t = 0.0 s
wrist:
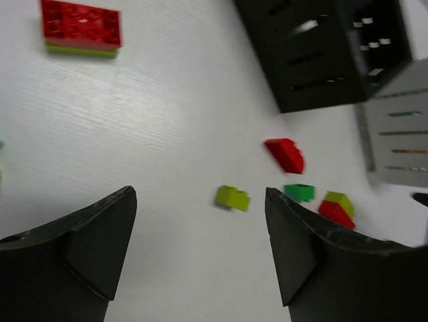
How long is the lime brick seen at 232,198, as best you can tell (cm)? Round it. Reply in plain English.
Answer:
The span of the lime brick seen at 232,198 along its longest direction is 4 cm.
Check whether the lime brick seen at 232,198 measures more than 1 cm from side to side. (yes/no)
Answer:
Yes
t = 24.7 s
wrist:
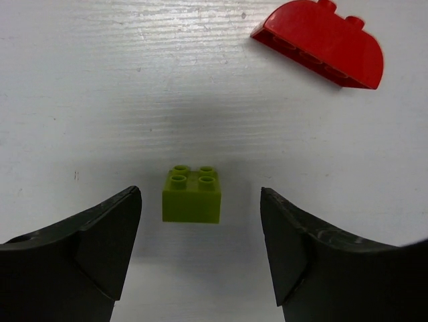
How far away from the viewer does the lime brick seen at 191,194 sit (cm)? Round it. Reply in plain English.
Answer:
In camera coordinates, the lime brick seen at 191,194 has a depth of 14 cm.
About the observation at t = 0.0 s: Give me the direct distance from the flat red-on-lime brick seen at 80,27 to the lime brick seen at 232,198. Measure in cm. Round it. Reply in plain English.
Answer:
Between the flat red-on-lime brick seen at 80,27 and the lime brick seen at 232,198, the distance is 23 cm.
